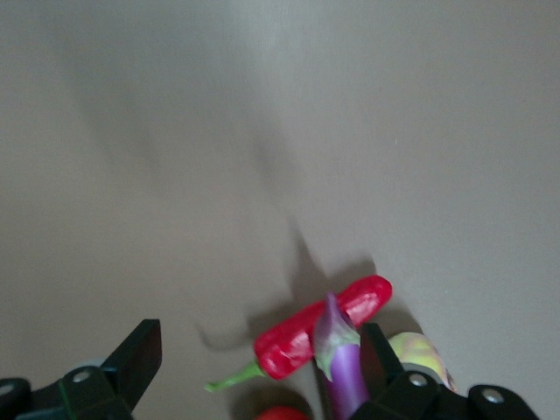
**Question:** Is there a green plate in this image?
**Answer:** No.

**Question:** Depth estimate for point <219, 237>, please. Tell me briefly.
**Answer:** Point <219, 237> lies at roughly 315 mm from the camera.

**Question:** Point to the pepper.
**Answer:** <290, 342>

